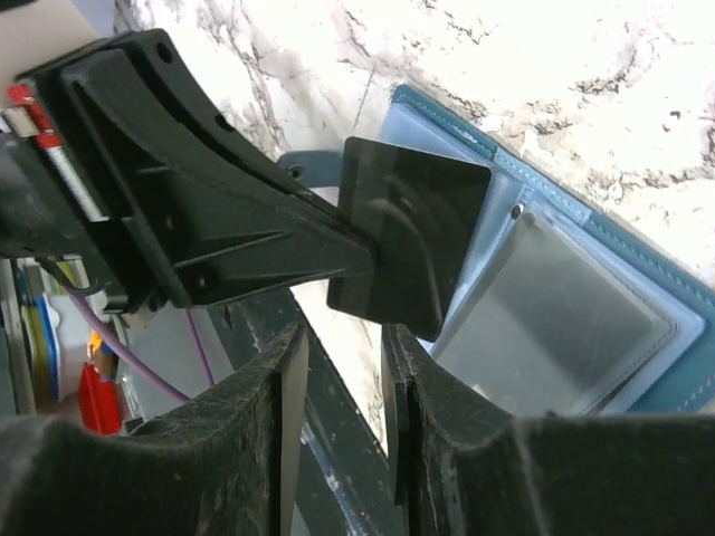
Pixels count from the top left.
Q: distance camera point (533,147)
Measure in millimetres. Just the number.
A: 169
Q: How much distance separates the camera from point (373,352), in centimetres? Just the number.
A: 25.9
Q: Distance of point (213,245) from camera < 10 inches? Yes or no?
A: Yes.
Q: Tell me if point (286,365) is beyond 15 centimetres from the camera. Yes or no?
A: No.
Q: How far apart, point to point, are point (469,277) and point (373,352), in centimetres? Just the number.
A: 8.8
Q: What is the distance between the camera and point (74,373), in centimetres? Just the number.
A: 195.4
